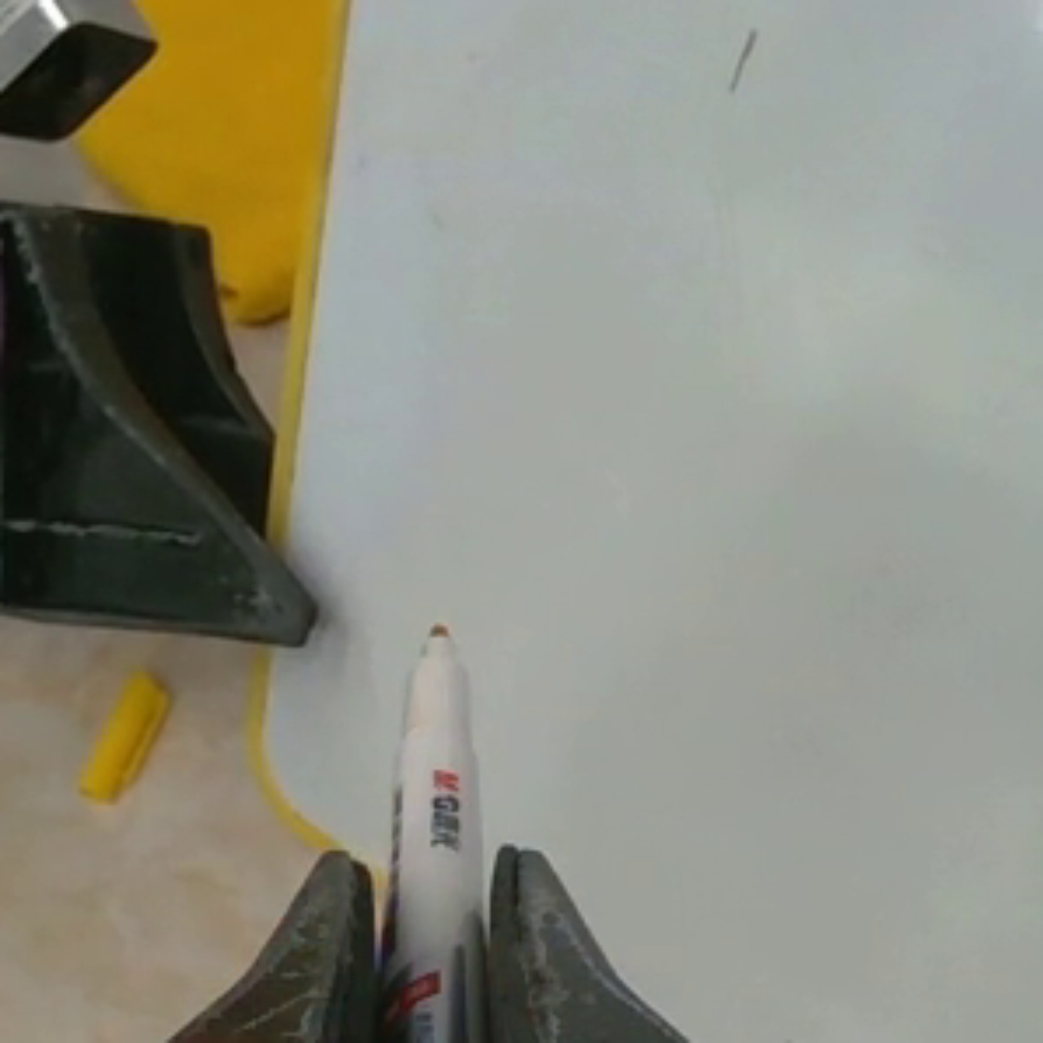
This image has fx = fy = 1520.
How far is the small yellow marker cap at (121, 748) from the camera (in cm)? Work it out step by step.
Real span ≈ 4.1 cm
Edge pixels: (97, 799), (156, 680)
Span in pixels = sqrt((156 - 97)^2 + (799 - 680)^2) = 133 px
Distance from the camera = focal length * real span / span in pixels = 1520 * 4.1 / 133 = 46.9 cm
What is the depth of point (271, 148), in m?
0.569
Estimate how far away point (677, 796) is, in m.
0.342
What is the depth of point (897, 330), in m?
0.283
